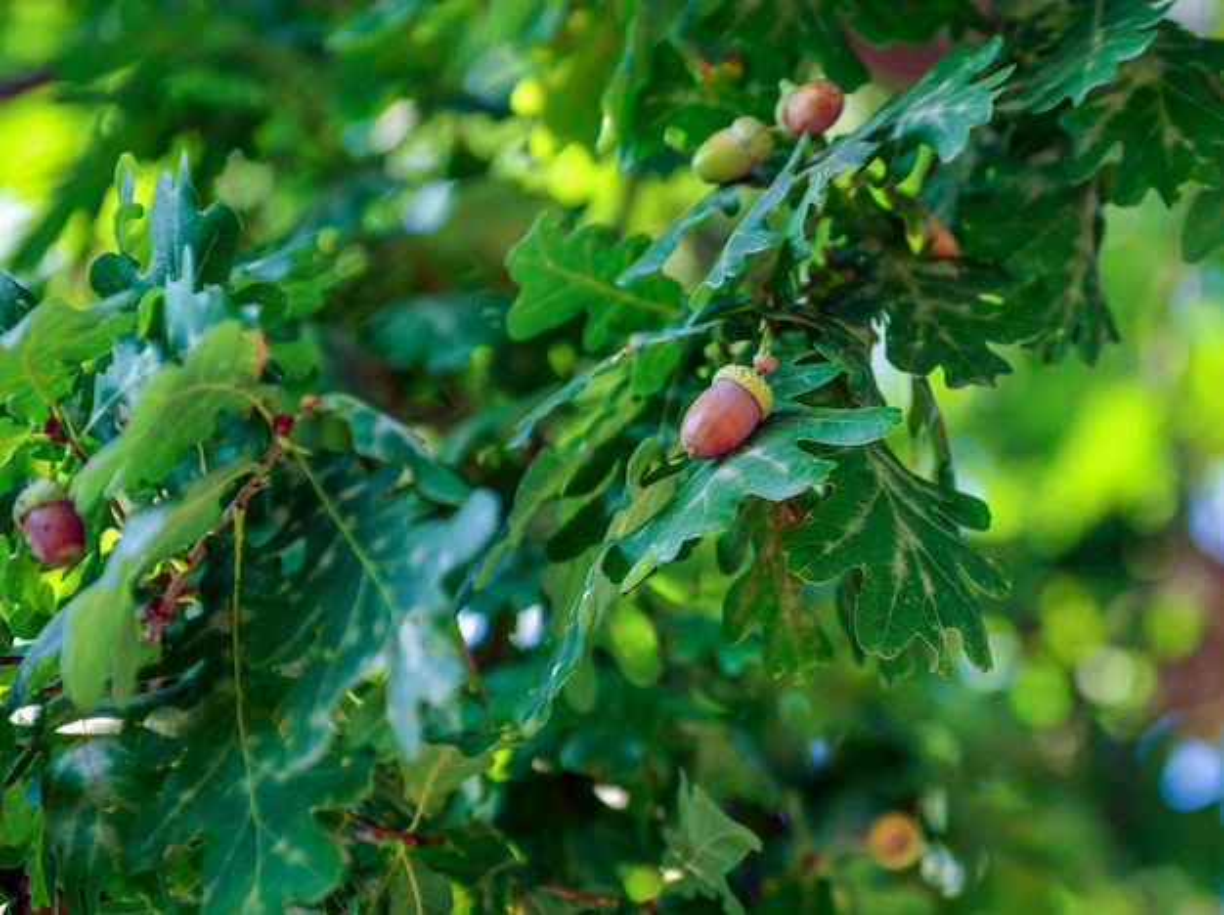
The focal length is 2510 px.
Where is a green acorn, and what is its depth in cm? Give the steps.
Position in the image: (734, 151)
Edge pixels: (695, 174), (767, 131)
Apparent size = √((767 - 695)² + (174 - 131)²) = 84 px
Real size ≈ 2.4 cm
Distance from the camera = focal length × real size / apparent size = 2510 × 2.4 / 84 = 71.7 cm
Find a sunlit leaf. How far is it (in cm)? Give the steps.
Position in the image: (118, 587)
Edge pixels: (67, 691), (233, 464)
Apparent size = √((233 - 67)² + (691 - 464)²) = 281 px
Real size ≈ 6.2 cm
Distance from the camera = focal length × real size / apparent size = 2510 × 6.2 / 281 = 55.4 cm
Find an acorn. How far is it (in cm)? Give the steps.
Position in the image: (726, 411)
Edge pixels: (689, 454), (761, 374)
Apparent size = √((761 - 689)² + (454 - 374)²) = 108 px
Real size ≈ 2.6 cm
Distance from the camera = focal length × real size / apparent size = 2510 × 2.6 / 108 = 60.4 cm
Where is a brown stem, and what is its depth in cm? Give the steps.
Position in the image: (200, 548)
Edge pixels: (141, 638), (280, 436)
Apparent size = √((280 - 141)² + (638 - 436)²) = 245 px
Real size ≈ 6.1 cm
Distance from the camera = focal length × real size / apparent size = 2510 × 6.1 / 245 = 62.5 cm
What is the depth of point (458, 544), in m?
0.554
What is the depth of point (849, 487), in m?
0.624
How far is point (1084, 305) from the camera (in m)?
0.745
